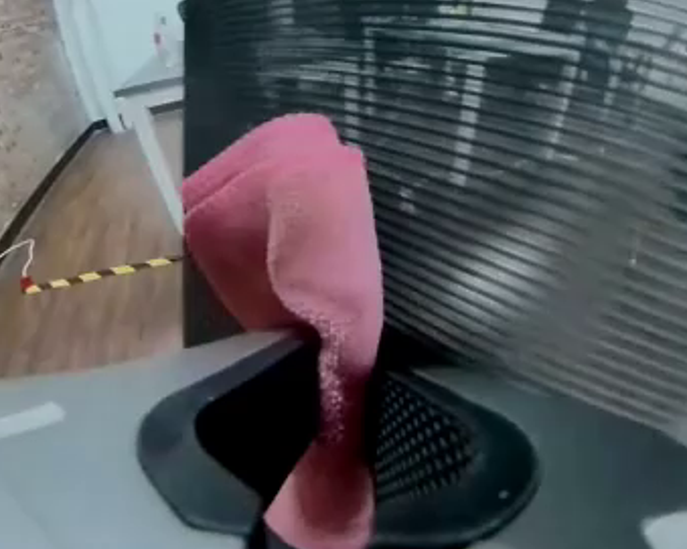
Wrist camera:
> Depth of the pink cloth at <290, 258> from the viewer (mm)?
97 millimeters
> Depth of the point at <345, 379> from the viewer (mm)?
104 millimeters
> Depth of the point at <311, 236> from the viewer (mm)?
96 millimeters
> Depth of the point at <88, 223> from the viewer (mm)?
1408 millimeters
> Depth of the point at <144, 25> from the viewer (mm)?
1712 millimeters
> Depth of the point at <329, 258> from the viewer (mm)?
97 millimeters
